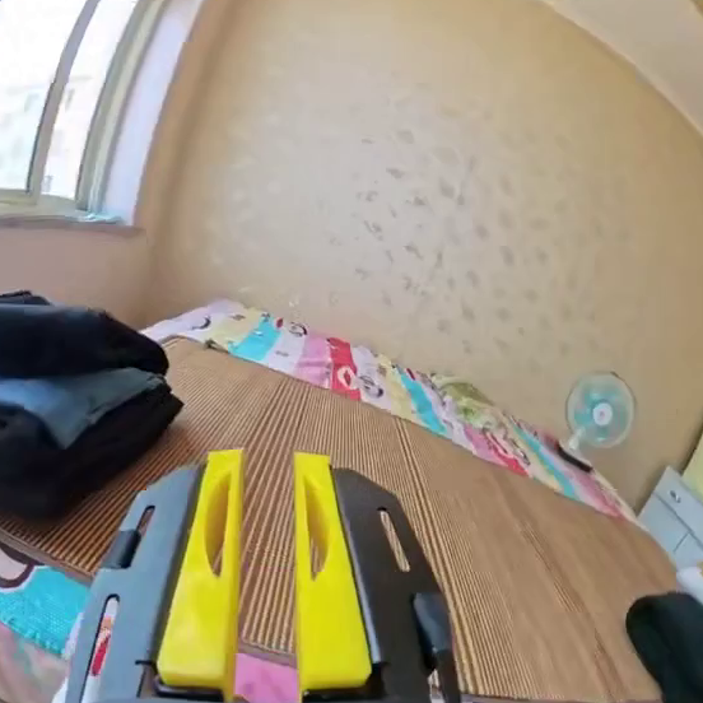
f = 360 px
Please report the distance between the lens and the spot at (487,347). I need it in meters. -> approx. 1.878 m
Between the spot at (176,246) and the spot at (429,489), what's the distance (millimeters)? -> approx. 1665 mm
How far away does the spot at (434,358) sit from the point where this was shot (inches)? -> approx. 74.2 in
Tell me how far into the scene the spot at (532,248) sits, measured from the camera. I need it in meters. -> approx. 1.789 m
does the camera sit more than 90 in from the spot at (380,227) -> no
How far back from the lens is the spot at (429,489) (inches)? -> approx. 30.2 in
